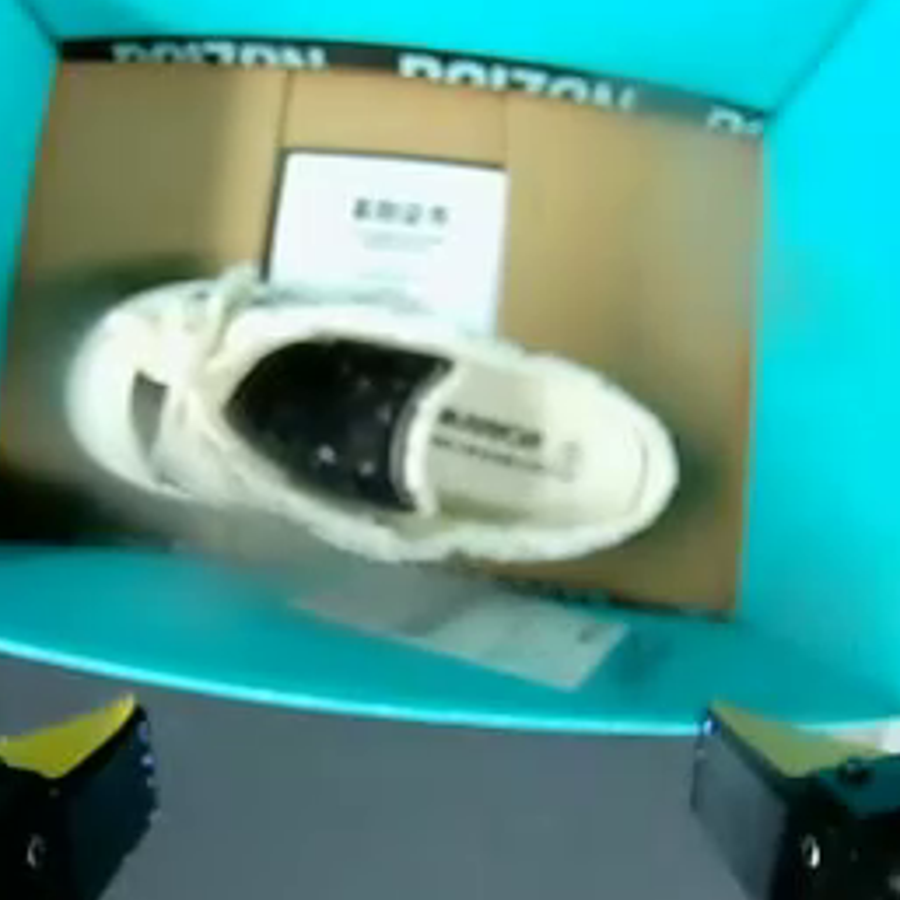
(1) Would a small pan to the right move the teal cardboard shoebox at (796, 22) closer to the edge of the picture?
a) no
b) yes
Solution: a
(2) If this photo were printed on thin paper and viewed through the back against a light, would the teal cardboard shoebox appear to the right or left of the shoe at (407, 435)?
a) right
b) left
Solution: b
